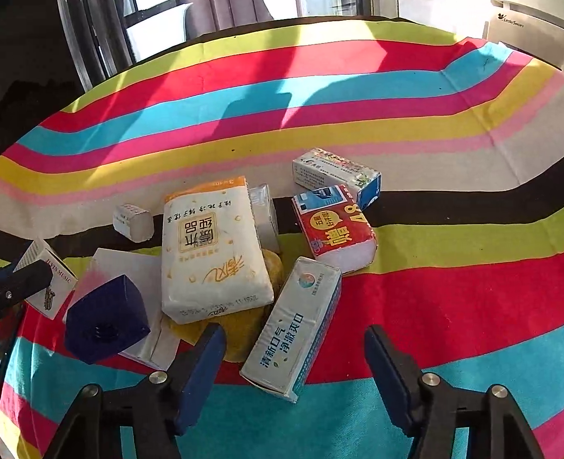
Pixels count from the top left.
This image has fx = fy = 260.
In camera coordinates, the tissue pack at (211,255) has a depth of 0.11 metres.
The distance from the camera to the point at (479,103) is 0.23 metres.
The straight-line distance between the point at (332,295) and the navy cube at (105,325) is 0.12 metres.
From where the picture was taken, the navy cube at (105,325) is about 0.10 metres away.
